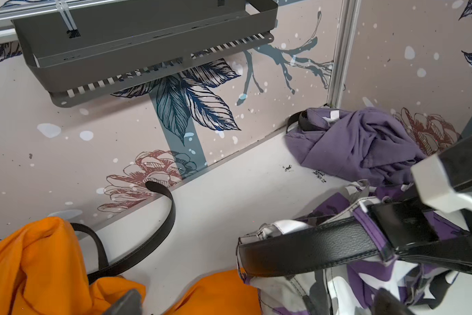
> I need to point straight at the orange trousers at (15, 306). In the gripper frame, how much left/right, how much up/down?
left: 0.323 m, down: 0.207 m
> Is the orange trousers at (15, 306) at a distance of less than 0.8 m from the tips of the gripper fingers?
yes
